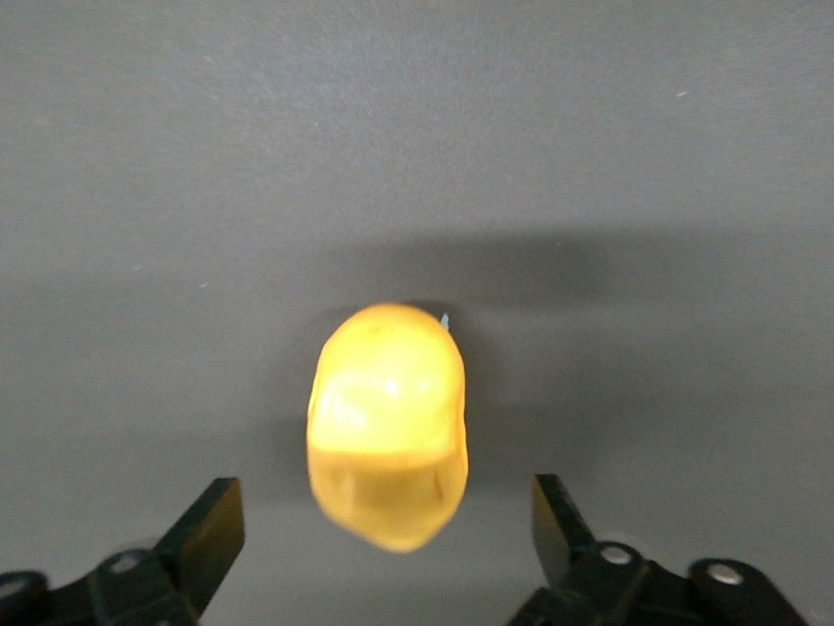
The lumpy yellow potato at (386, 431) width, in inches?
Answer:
2.0 inches or so.
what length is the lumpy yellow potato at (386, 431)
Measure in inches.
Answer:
It's 3.2 inches long.
